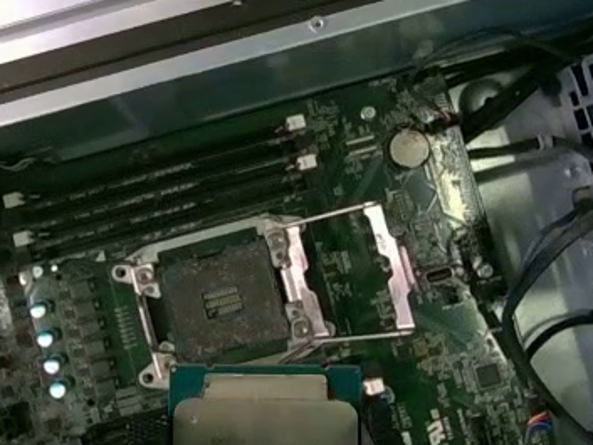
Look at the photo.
> How far away from the viewer does pixel (x=150, y=331) sit? Give it in m.
0.34
> How far away from the viewer does pixel (x=449, y=126) sit? Give it in m.
0.35
> How far away from the viewer does pixel (x=405, y=412) sit? Give it in m.
0.35
> How far away from the viewer does pixel (x=29, y=378) sit? Give it in m.
0.33
> How far away from the viewer does pixel (x=530, y=192) sit? Give it in m.
0.37
